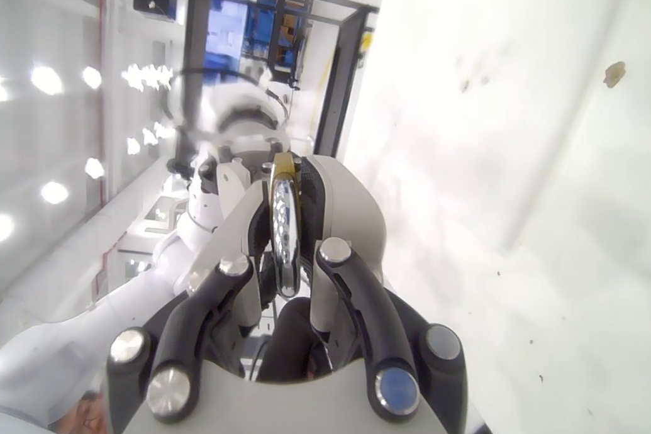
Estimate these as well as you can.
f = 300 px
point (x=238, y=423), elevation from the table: 190 millimeters
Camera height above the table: 194 millimeters
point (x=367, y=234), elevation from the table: 146 millimeters
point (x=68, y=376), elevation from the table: 411 millimeters
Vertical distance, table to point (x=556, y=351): 0 millimeters
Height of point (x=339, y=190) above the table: 157 millimeters
